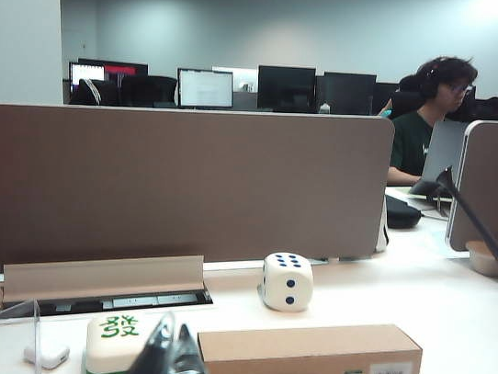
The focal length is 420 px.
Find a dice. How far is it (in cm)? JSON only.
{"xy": [287, 285], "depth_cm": 73.5}
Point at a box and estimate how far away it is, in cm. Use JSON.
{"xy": [347, 358], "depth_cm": 53.0}
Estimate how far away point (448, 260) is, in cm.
101.6
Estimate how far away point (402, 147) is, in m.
2.07
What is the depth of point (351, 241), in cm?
94.9
